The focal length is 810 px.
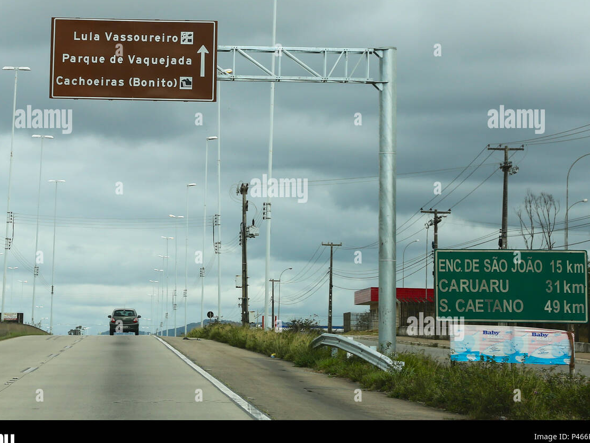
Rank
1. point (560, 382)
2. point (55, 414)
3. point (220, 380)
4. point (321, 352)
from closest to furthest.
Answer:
point (55, 414) → point (560, 382) → point (220, 380) → point (321, 352)

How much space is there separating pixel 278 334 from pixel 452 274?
1348 cm

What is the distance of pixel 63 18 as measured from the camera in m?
20.4

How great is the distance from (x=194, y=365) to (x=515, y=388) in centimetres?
1142

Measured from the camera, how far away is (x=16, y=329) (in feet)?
180

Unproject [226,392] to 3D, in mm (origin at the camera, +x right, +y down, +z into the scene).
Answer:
(-1321, 3315, 15643)

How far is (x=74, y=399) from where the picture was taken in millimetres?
14192

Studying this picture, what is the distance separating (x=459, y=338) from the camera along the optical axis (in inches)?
797

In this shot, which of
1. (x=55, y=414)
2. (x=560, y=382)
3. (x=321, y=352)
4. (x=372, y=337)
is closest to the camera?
(x=55, y=414)

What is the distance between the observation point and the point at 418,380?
54.1 feet

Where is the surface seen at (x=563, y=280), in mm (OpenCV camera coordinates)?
(6131, 1340, 18592)

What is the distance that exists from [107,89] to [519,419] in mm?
12763

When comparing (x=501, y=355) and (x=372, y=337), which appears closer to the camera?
(x=501, y=355)

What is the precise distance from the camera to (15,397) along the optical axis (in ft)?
47.4

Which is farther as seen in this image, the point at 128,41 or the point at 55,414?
the point at 128,41

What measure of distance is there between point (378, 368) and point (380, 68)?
7.48 meters

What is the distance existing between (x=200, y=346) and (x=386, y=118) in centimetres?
1828

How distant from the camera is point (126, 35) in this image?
66.6 feet

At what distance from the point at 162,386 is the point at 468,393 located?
6225 mm

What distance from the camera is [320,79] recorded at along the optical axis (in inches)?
804

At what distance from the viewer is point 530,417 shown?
494 inches

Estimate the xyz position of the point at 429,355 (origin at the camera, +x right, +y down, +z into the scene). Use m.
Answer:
(3.35, 3.34, 20.20)

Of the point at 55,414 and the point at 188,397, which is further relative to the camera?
the point at 188,397
